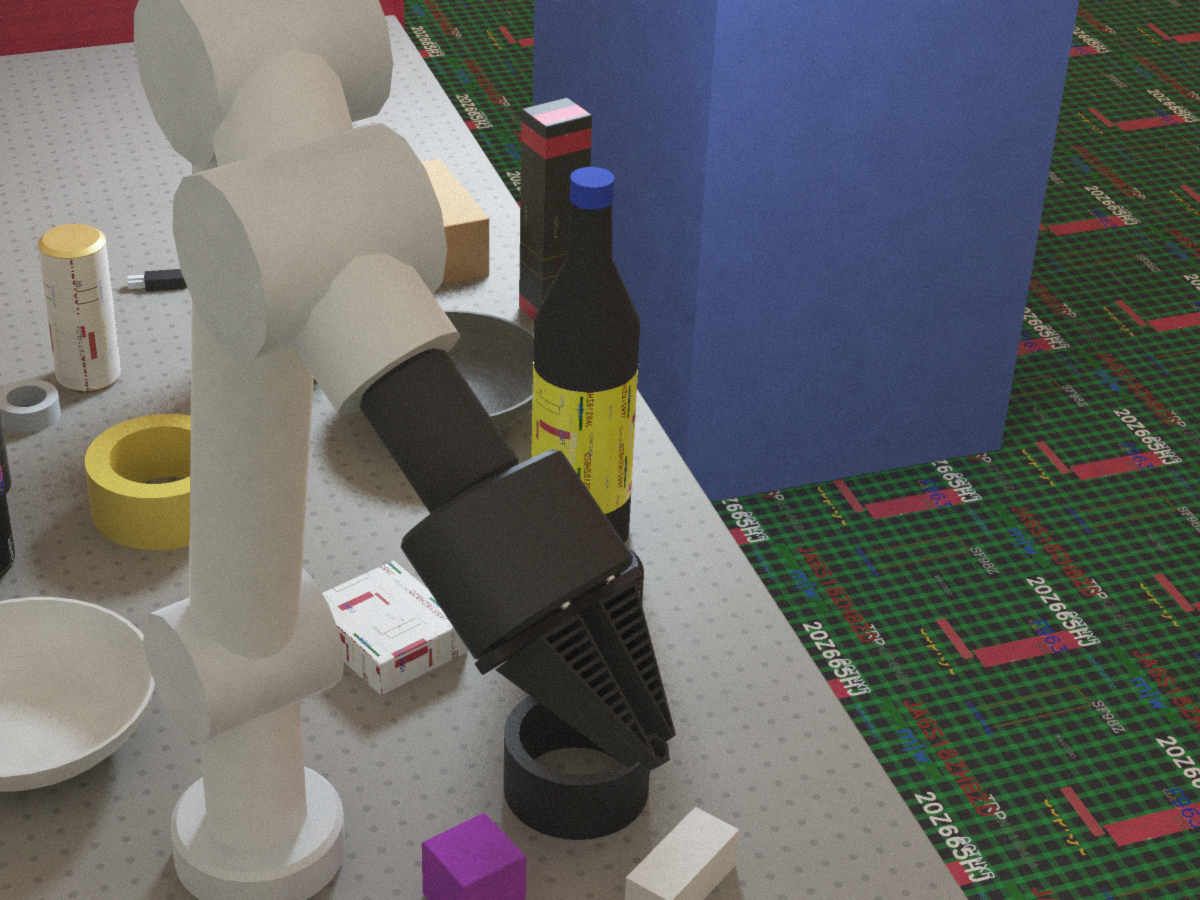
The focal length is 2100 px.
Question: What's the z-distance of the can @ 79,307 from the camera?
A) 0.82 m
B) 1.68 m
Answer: B) 1.68 m

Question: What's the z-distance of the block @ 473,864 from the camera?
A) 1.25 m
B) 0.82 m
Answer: A) 1.25 m

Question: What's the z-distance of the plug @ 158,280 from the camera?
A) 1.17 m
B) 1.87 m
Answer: B) 1.87 m

